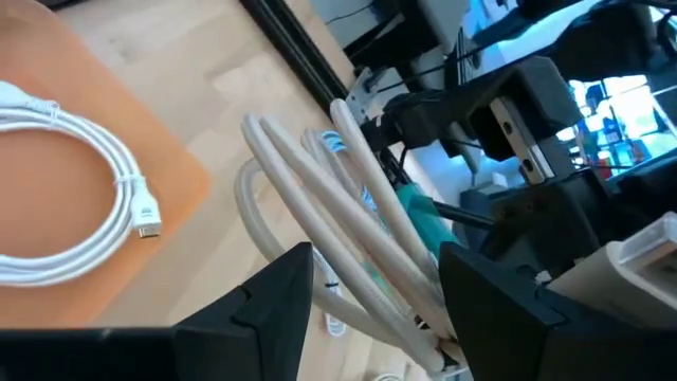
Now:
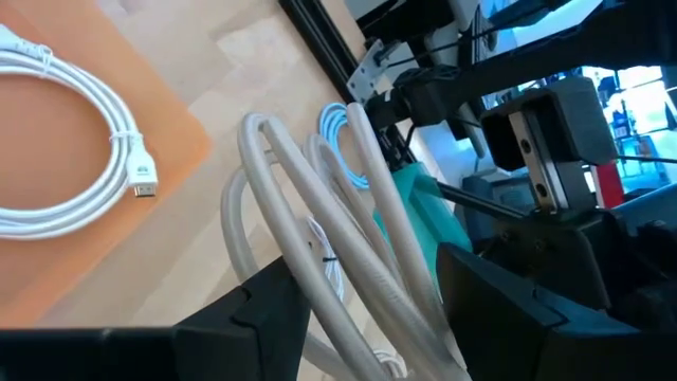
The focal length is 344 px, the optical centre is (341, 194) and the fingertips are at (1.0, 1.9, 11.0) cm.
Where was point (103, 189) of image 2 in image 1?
[108, 233]
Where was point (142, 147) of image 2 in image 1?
[145, 189]
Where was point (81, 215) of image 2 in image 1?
[89, 259]
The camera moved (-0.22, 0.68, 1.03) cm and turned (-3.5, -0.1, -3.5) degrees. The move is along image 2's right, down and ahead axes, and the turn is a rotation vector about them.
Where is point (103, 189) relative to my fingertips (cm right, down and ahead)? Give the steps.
Match in image 1: (108, 233)
Lens distortion: small
Corrected for the turn = (108, 233) rotated by (3.5, 0.1, 3.5) degrees = (108, 198)
Disparity in y = 198 - 189 = 9 px, too small to triangulate
Depth ≈ 25.9 cm
Right of the camera ≈ -18.2 cm
Down from the camera ≈ -0.3 cm
Offset = (right, down, depth) - fingertips = (-18.2, -0.3, 25.9) - (1.0, 1.9, 11.0) = (-19.2, -2.2, 14.9) cm
Is that point where the fingertips would close? no
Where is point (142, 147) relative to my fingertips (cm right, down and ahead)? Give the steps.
Match in image 1: (145, 189)
Lens distortion: small
Corrected for the turn = (145, 189) rotated by (3.5, 0.1, 3.5) degrees = (146, 156)
Disparity in y = 156 - 147 = 9 px, too small to triangulate
Depth ≈ 27.3 cm
Right of the camera ≈ -16.0 cm
Down from the camera ≈ -3.7 cm
Offset = (right, down, depth) - fingertips = (-16.0, -3.7, 27.3) - (1.0, 1.9, 11.0) = (-17.0, -5.6, 16.3) cm
Is that point where the fingertips would close? no
